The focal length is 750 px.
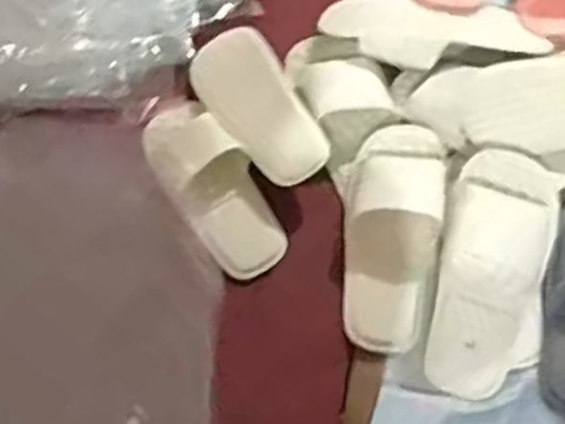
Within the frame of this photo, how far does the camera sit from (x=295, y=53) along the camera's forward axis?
2.931ft

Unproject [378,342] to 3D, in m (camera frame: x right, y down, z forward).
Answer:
(0.099, 0.135, 0.773)

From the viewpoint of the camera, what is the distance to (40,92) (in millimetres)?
814

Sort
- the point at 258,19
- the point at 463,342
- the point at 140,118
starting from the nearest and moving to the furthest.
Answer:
the point at 463,342 < the point at 140,118 < the point at 258,19

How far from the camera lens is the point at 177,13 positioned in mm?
898

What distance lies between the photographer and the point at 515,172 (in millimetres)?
773

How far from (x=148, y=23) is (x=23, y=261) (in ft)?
1.04

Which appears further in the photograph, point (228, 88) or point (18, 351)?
point (228, 88)

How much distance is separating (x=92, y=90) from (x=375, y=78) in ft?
1.06

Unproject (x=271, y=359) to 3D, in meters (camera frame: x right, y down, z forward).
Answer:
(-0.012, 0.155, 0.782)

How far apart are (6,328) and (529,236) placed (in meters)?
0.55

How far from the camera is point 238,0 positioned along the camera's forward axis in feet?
3.01

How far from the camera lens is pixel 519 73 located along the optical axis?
0.80 metres

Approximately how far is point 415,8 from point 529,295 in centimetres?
36.9

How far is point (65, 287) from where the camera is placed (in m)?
0.79

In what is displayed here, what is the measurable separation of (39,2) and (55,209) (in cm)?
25.3

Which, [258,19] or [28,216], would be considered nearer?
[28,216]

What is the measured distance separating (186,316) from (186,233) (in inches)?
3.48

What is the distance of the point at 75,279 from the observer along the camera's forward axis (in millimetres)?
791

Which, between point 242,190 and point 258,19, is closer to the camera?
point 242,190

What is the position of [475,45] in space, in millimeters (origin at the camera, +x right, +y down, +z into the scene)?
(221, -192, 867)

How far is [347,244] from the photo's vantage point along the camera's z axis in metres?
0.79

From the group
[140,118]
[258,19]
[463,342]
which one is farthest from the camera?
[258,19]
